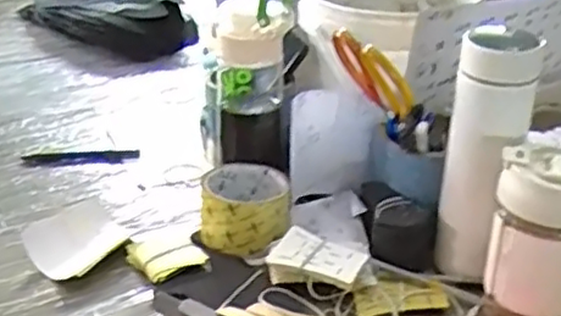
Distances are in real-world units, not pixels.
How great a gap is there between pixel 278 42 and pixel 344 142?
0.121 m

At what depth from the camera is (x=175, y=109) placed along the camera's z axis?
103.2 centimetres

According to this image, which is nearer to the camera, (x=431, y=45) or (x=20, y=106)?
(x=431, y=45)

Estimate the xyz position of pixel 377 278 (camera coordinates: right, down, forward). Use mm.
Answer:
(88, 109, 667)

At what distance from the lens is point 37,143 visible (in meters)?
0.920

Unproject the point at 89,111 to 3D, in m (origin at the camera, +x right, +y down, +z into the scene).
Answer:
(-0.261, -0.063, 1.005)

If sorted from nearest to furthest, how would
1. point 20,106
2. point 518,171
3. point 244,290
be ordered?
point 518,171, point 244,290, point 20,106

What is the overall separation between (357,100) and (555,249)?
0.242 metres

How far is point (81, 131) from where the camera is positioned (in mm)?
951

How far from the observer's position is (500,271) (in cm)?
58.6

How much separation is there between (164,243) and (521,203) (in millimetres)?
350

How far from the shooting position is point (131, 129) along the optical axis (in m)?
0.963

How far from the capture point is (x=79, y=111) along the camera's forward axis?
3.294ft

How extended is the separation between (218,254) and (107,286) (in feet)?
0.362

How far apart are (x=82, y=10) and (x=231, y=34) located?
24.22 inches

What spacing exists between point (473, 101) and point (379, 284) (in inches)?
7.23

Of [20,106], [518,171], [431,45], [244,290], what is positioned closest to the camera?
[518,171]

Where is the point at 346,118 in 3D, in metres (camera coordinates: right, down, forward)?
(0.066, -0.039, 0.736)

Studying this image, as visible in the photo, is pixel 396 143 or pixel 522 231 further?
pixel 396 143

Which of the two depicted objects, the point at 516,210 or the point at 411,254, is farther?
the point at 411,254

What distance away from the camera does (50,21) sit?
1257 mm

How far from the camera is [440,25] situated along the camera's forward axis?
0.728 meters

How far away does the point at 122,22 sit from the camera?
117.9 centimetres
